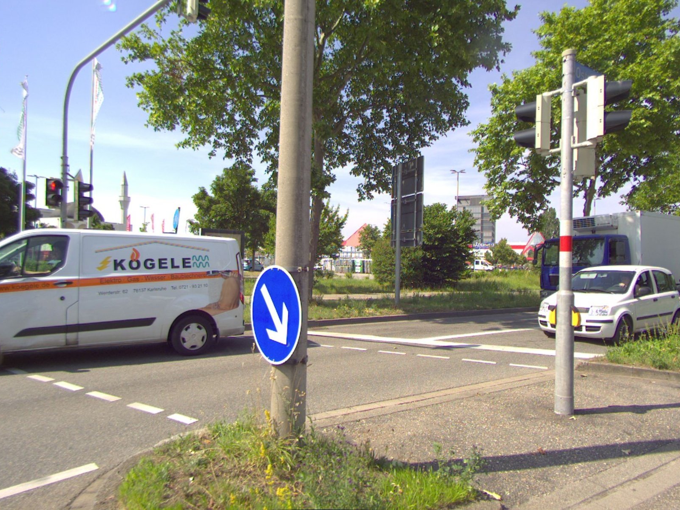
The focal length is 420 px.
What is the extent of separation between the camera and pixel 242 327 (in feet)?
23.8

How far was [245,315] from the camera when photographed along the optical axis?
723 centimetres

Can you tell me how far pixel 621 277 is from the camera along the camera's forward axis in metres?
9.28

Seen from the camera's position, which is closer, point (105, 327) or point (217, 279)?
point (105, 327)

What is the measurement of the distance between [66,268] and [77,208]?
3.48m

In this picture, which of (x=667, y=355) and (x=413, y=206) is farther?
(x=413, y=206)

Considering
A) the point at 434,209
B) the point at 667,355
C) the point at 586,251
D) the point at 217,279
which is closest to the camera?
the point at 667,355

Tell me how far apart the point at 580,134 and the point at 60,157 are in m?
9.30

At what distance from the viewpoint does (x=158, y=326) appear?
6.47 m

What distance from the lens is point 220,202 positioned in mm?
25165

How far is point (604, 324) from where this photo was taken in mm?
8047

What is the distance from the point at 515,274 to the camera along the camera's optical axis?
3044cm

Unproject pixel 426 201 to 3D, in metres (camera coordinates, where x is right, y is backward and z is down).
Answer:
(5.41, -26.59, -3.24)

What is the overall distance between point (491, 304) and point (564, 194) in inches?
423

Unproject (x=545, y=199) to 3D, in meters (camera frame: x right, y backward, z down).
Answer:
(11.47, -23.75, -2.98)

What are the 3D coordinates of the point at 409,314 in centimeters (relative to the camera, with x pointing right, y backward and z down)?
(203, -1227, 167)

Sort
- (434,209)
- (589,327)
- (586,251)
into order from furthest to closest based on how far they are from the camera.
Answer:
(434,209) → (586,251) → (589,327)

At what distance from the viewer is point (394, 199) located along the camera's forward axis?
579 inches

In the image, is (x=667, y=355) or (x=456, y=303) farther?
(x=456, y=303)

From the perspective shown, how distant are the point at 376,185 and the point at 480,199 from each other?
7915 millimetres

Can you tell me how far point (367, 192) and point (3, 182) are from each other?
31145 millimetres

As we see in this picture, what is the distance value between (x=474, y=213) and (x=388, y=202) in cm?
1082

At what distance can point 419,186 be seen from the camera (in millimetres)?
14144
